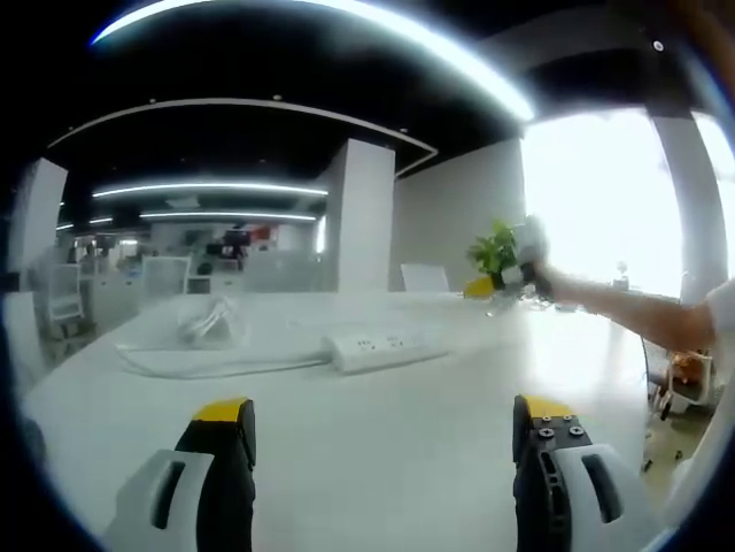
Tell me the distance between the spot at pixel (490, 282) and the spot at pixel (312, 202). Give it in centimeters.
I get 418.2 centimeters.
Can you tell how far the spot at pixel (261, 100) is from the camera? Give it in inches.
Close to 72.9 inches.
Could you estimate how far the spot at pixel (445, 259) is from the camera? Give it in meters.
2.813 meters from the camera.
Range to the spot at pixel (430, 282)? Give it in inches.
It's roughly 61.6 inches from the lens.
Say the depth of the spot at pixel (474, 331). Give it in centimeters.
Roughly 49.4 centimeters.
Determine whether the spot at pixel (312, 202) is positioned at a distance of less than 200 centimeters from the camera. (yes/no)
no
